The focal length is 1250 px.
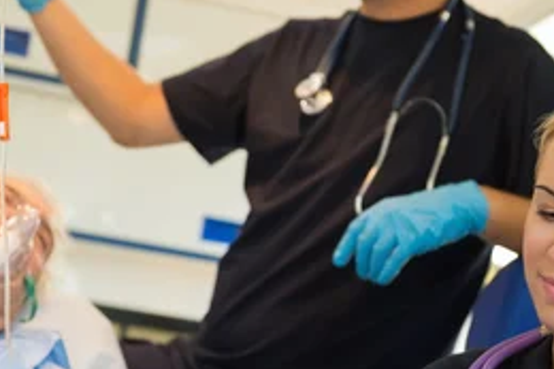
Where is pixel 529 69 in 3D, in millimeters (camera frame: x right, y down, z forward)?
(451, -205, 2246)

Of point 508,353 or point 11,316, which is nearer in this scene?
point 508,353

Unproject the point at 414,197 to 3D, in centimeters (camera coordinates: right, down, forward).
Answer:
(22, 2, 198)

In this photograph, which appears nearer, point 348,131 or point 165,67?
point 348,131

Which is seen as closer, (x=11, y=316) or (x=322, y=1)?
(x=11, y=316)

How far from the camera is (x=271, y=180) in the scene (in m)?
2.41

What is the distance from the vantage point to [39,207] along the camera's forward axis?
2139mm

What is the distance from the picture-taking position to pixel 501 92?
2257 millimetres

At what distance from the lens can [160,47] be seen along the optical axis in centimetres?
449

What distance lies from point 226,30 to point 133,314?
3.54 ft

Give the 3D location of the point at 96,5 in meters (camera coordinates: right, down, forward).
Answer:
(-0.63, -0.63, 4.43)

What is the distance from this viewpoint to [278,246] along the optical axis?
2.33m

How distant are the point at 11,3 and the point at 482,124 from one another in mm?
2480

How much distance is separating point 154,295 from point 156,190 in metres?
0.40

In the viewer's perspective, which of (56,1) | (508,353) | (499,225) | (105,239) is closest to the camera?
(508,353)

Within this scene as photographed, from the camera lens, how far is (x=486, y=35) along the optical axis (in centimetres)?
232

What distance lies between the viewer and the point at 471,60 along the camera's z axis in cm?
230

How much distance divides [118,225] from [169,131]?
6.35 ft

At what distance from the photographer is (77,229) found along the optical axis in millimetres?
4387

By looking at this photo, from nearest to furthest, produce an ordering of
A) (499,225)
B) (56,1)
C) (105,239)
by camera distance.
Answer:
(499,225), (56,1), (105,239)

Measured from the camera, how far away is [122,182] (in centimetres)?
442

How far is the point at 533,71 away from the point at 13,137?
8.43ft

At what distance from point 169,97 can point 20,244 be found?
1.91 ft
